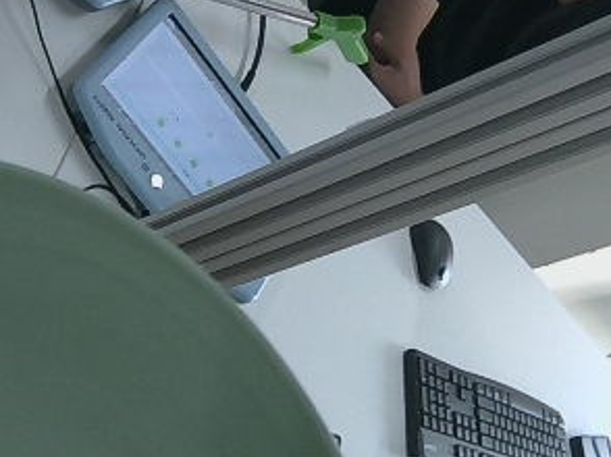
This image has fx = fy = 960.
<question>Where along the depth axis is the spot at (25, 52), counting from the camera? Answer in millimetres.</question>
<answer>about 930 mm</answer>
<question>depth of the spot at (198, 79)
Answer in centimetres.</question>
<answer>about 107.4 cm</answer>
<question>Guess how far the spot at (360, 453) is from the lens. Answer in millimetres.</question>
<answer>about 1155 mm</answer>
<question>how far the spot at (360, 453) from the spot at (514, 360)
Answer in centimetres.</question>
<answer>about 47.3 cm</answer>
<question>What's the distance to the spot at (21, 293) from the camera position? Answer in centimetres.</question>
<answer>about 18.8 cm</answer>
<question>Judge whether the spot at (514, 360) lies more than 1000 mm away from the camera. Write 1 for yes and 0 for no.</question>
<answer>1</answer>
